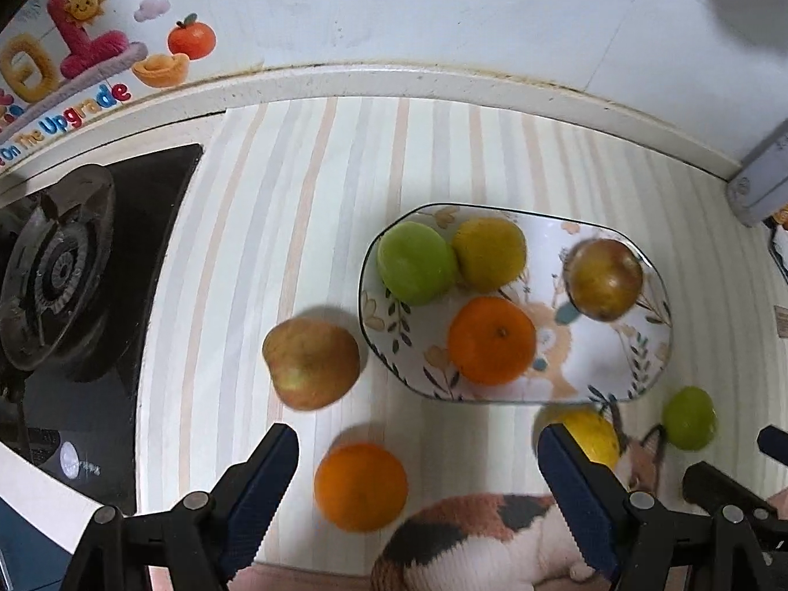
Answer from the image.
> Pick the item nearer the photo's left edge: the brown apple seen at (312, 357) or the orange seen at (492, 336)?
The brown apple.
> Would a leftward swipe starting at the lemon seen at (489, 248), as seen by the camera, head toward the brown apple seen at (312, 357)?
Yes.
